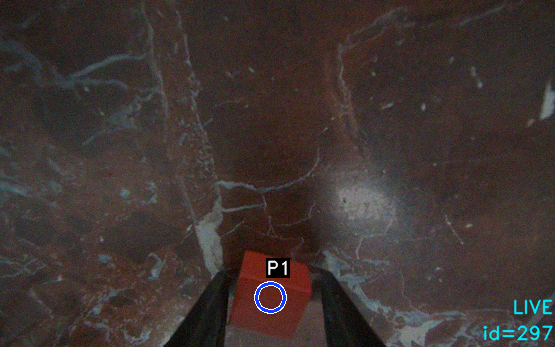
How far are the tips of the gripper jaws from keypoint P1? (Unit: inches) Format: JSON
{"value_in": 0.5}

